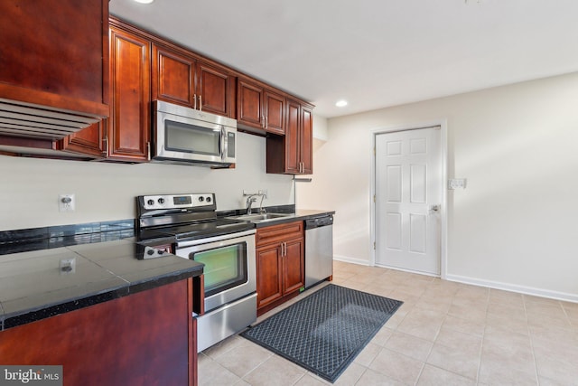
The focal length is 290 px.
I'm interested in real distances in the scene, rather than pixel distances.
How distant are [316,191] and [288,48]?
9.31ft

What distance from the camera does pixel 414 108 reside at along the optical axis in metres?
3.96

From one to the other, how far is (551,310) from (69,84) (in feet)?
13.4

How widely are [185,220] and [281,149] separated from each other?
143 centimetres

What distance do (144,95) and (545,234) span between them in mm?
4166

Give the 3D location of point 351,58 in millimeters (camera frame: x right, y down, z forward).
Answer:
(570, -1221, 2594)

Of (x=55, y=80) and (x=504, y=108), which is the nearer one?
(x=55, y=80)

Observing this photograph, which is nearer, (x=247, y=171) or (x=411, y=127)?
(x=247, y=171)

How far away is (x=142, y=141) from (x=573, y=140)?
4143 mm

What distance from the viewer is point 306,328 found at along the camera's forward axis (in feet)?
8.06

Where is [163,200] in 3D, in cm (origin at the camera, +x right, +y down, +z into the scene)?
(-106, 6, 242)

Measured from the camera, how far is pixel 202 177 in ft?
9.23

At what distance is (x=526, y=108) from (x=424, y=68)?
1.40m

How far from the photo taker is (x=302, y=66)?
2.75 m

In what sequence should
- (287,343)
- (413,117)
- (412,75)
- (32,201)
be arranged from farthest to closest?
(413,117), (412,75), (287,343), (32,201)

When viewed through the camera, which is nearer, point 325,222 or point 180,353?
point 180,353

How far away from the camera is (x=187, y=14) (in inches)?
76.7

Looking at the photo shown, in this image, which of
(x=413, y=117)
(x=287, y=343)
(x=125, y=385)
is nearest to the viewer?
(x=125, y=385)

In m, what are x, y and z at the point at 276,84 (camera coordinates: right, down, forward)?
(-0.14, -1.21, 3.20)

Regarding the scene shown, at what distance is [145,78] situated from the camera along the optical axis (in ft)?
6.91

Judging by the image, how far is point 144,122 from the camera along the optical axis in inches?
82.7

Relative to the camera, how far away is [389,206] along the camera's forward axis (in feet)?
13.9

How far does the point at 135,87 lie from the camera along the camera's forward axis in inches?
80.8
